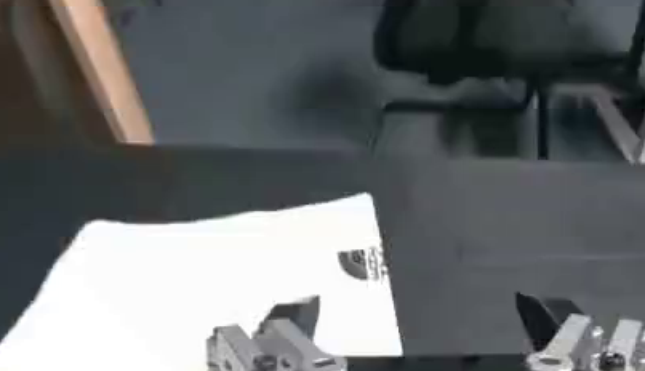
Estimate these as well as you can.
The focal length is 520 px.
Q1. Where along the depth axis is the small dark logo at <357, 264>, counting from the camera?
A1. 30 centimetres

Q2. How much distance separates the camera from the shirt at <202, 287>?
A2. 31 centimetres

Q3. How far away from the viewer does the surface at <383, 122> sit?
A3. 196 centimetres

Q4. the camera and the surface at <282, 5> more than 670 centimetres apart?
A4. No

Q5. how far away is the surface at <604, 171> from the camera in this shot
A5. 34 centimetres

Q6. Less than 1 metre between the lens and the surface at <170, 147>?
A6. Yes

